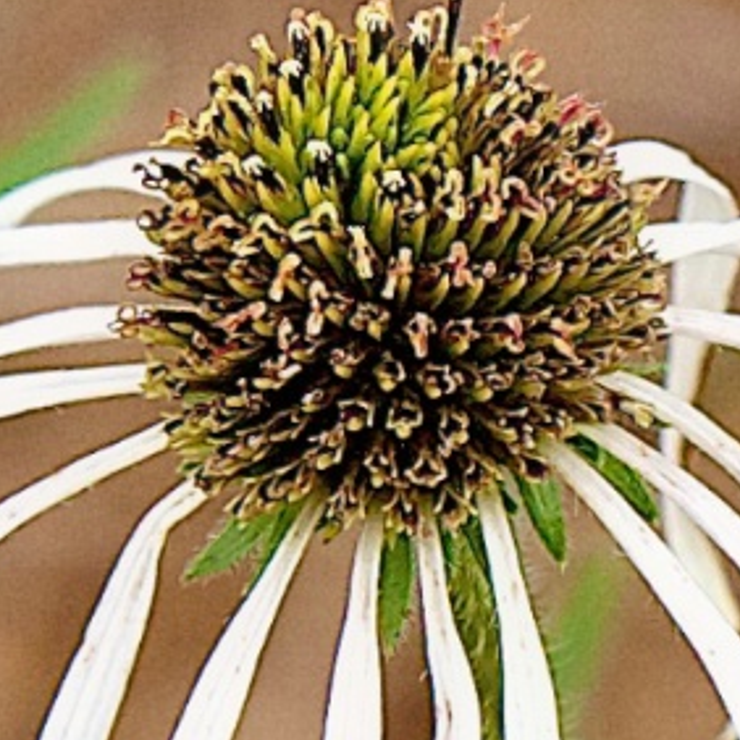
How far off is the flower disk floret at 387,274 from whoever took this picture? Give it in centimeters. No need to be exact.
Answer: 19 cm
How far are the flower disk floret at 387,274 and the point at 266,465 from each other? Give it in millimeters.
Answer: 12 mm
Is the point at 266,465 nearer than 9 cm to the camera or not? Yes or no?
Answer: no
